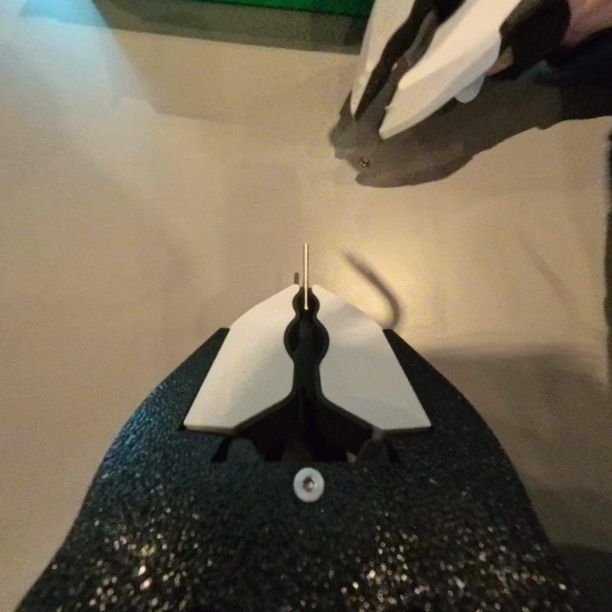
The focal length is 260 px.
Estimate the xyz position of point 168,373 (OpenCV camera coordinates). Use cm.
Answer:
(-7.3, 3.6, 13.6)

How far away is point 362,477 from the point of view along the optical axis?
0.166 ft

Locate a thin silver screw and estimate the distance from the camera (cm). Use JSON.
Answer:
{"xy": [306, 271], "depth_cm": 14.2}

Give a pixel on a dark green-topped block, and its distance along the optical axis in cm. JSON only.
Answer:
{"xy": [293, 4], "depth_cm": 20.8}

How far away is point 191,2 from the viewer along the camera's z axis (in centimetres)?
21.7

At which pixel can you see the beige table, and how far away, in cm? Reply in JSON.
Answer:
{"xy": [165, 231], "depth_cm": 15.9}

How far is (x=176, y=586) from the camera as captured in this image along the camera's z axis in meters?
0.038

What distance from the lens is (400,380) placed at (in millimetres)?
76

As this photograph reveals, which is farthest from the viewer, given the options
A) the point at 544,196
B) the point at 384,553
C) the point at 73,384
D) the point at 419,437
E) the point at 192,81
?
the point at 192,81

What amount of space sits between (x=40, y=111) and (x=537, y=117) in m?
0.355

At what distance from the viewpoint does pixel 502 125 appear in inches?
7.07

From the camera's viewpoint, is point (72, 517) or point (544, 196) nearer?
point (72, 517)

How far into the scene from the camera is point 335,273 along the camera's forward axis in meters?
0.151

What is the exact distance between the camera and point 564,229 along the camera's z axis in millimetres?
157

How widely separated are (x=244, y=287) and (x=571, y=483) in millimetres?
189

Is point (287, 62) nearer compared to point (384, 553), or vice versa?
point (384, 553)

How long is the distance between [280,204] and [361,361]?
121mm

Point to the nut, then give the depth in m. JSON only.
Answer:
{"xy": [365, 161], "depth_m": 0.172}

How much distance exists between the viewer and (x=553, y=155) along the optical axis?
0.172m

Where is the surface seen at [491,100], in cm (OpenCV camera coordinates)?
(13.4, -14.8, 18.6)

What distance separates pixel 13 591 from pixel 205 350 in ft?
0.474
